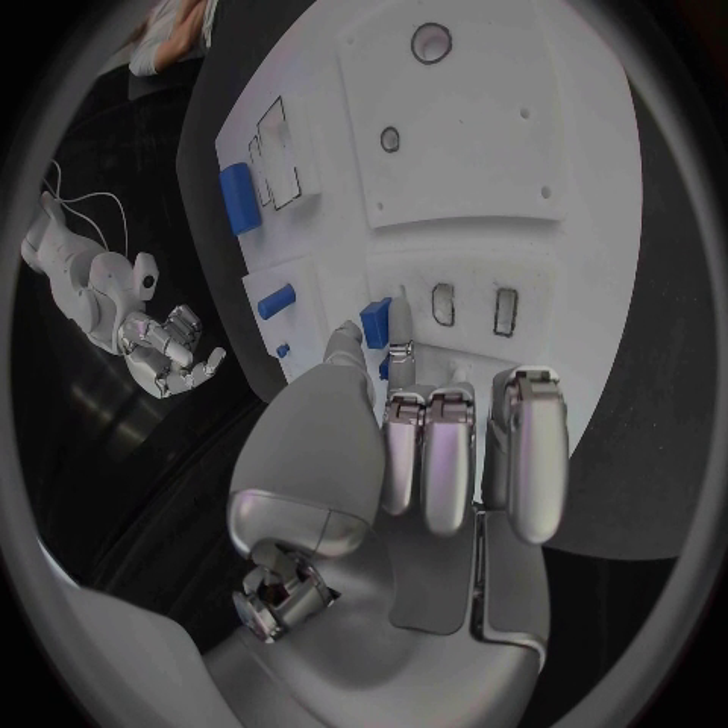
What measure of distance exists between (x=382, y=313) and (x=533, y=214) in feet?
0.318

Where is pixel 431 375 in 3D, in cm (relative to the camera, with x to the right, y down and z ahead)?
(5.0, 0.6, 15.6)

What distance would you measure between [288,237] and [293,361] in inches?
4.58

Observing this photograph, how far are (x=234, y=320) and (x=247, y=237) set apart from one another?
17.5cm

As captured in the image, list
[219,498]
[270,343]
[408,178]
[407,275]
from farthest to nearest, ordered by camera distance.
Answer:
[219,498]
[270,343]
[407,275]
[408,178]

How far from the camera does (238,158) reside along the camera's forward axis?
15.1 centimetres

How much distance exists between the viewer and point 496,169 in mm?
67

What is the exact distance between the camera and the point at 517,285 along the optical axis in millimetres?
87

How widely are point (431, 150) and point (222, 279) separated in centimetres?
35.9

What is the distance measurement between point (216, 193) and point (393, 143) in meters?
0.281

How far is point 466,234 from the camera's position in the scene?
0.097m

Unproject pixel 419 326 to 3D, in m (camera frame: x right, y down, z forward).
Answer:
(0.035, -0.021, 0.135)

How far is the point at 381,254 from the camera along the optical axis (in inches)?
5.02

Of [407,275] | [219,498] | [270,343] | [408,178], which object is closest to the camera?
[408,178]

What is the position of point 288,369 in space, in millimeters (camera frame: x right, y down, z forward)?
(-106, 4, 266)

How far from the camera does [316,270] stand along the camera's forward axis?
170mm

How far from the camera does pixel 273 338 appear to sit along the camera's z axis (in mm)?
241

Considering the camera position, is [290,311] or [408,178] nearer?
[408,178]

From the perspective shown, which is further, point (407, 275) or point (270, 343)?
point (270, 343)

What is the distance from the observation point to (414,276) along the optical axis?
0.391 ft

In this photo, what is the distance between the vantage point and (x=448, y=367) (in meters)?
0.144

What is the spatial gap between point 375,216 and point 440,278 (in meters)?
0.050
